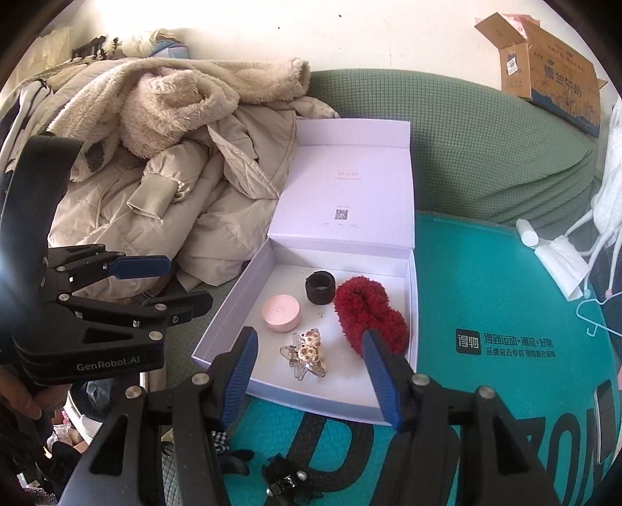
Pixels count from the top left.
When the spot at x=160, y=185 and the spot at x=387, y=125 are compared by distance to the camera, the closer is the spot at x=160, y=185.
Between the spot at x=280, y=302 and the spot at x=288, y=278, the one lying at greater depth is the spot at x=288, y=278.
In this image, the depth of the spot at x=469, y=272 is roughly 338 mm.
